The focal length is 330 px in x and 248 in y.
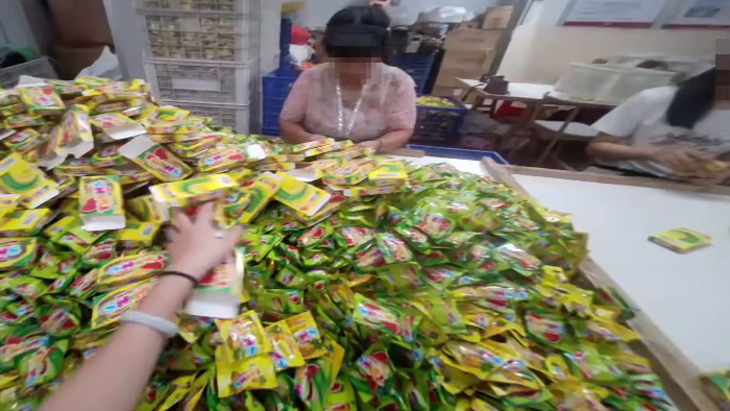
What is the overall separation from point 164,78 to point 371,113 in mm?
1355

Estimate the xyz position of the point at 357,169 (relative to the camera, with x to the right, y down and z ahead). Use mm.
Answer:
(-15, -78, 544)

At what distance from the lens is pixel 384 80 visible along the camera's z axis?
1105 millimetres

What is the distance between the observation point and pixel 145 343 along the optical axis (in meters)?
0.283

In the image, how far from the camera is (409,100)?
3.824ft

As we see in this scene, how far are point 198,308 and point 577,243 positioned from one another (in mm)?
702

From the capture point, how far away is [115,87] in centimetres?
53.8

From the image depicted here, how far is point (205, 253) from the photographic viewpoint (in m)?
0.374

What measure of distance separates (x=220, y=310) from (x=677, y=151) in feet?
4.700

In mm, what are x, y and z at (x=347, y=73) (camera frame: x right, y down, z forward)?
(-56, -582, 1070)

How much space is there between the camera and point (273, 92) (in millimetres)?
1901

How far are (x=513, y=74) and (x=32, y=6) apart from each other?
523.4 centimetres

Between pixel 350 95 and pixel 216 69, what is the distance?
105.4 centimetres

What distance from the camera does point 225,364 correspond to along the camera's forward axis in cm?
35.2

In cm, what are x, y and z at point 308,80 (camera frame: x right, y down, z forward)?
(-19.7, -59.7, 111.9)

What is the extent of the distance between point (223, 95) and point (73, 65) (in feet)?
5.105

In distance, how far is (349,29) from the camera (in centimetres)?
85.2

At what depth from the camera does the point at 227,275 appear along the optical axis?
0.400m
